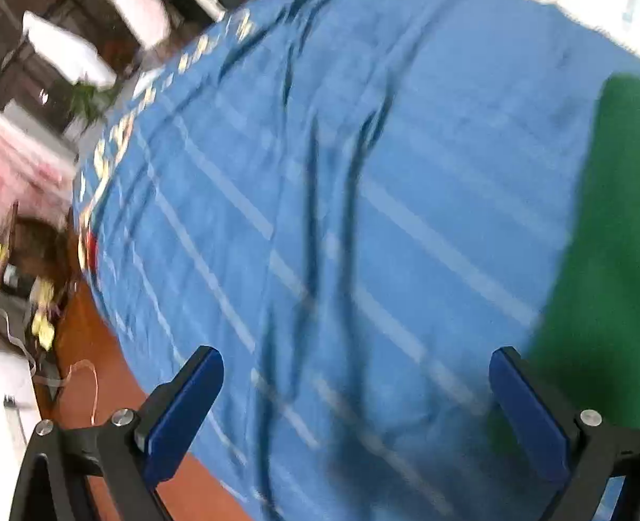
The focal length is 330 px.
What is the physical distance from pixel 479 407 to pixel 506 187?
0.172 m

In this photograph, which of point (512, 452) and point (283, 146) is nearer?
point (512, 452)

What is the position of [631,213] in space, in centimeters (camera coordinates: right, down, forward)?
(25.0, -3.6, 16.9)

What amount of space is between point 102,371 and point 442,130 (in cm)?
142.2

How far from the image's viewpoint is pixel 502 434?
166 millimetres

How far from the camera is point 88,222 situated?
17.56 inches

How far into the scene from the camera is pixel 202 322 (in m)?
0.281

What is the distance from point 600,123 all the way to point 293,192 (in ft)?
1.028

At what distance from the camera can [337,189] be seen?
0.277 m

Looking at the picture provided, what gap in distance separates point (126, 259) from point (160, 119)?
0.235m

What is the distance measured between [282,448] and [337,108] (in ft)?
1.072

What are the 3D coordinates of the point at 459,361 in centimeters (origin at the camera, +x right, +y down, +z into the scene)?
(9.3, 6.9, 19.9)

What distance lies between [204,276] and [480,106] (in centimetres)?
31.6

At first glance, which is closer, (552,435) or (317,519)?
(552,435)

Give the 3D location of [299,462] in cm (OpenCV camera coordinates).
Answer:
(-1.9, 14.5, 20.2)

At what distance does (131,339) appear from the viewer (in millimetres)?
325

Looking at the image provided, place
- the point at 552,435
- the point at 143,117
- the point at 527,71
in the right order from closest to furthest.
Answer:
the point at 552,435 < the point at 527,71 < the point at 143,117

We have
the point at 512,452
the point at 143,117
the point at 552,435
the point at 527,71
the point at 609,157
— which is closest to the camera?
the point at 552,435

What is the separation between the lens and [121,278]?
360 millimetres

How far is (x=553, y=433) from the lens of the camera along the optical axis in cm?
5.7

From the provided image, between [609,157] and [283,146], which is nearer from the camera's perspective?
[609,157]

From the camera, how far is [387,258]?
0.803 ft

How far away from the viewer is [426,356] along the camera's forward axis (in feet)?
0.683
